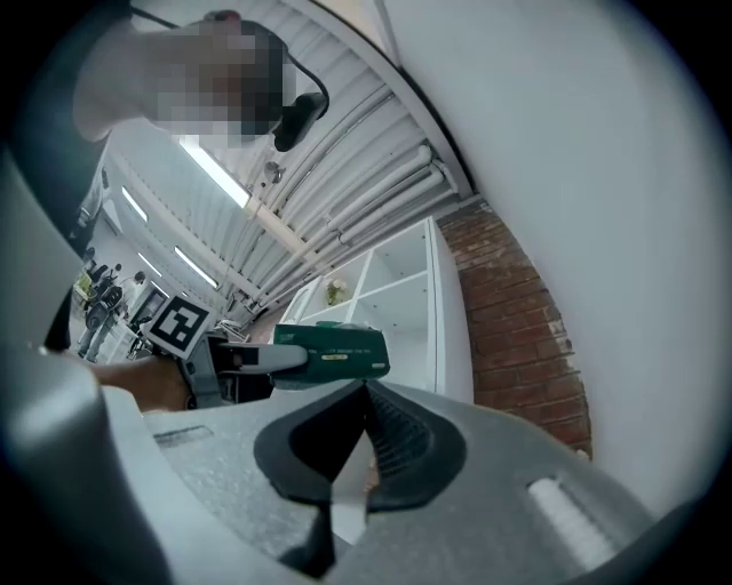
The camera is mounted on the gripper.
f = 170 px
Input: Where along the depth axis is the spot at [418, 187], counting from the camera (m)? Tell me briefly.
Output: Depth: 1.07 metres.
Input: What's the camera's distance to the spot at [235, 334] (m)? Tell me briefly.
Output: 2.91 metres from the camera.
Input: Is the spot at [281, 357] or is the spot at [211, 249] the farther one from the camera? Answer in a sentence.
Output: That's the spot at [211, 249].
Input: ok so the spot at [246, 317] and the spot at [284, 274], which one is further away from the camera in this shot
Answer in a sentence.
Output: The spot at [246, 317] is further.
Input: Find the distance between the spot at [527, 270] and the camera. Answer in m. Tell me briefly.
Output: 0.53 metres, roughly.
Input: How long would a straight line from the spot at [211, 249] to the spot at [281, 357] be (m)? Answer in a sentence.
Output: My estimate is 4.28 metres.
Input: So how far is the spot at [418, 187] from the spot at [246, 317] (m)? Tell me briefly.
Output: About 4.61 metres apart.
